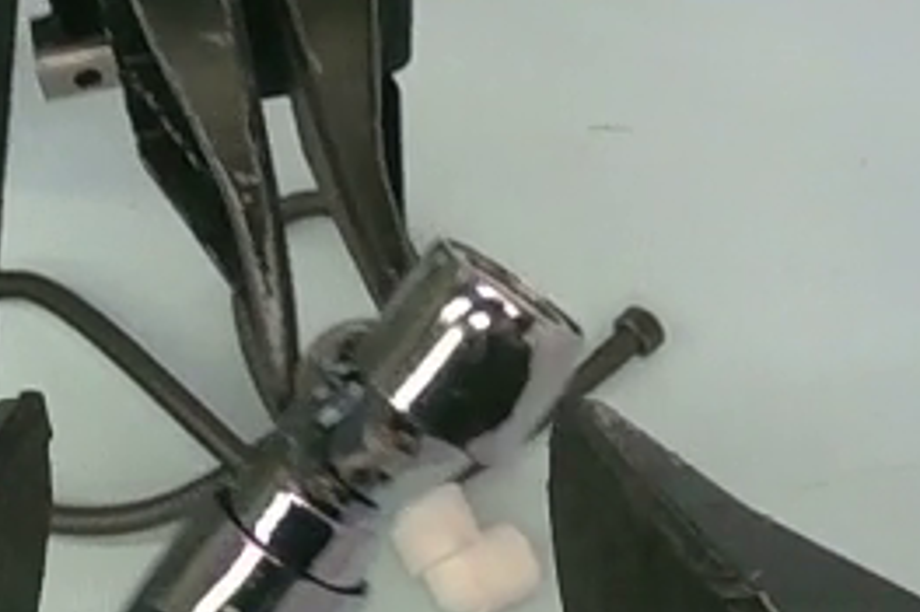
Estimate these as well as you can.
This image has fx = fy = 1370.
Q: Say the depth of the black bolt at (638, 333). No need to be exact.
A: 66 cm
